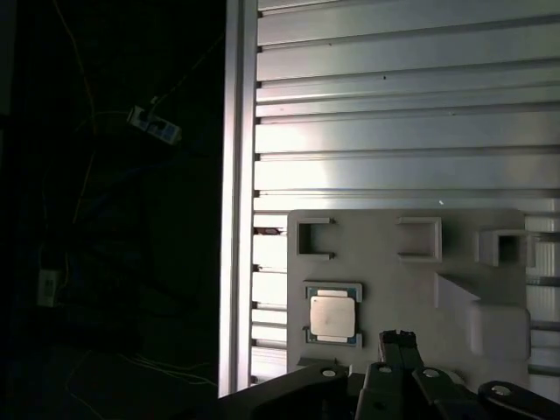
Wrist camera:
The distance from the camera to the spot at pixel (367, 229) comes out to thirty-four centimetres.
The picture puts the spot at pixel (516, 274) at a depth of thirty centimetres.
From the viewpoint, the spot at pixel (176, 278) is farther than the spot at pixel (226, 144) by approximately eighty-seven centimetres.
Between the spot at pixel (133, 173) and the spot at pixel (449, 36), the one closer to the camera is the spot at pixel (449, 36).
The depth of the spot at pixel (56, 397) is one hundred thirty-six centimetres.
